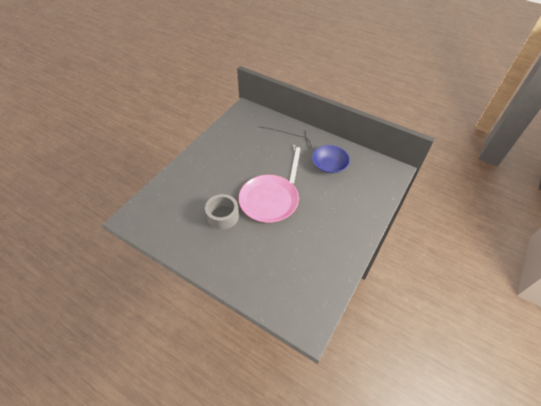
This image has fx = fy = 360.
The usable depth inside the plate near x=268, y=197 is 0.6 inches.
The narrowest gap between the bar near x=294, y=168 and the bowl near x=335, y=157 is 2.1 inches.
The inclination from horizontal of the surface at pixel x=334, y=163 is 1°.
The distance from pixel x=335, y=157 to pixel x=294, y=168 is 5.9 inches.
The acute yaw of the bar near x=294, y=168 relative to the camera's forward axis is 10°.
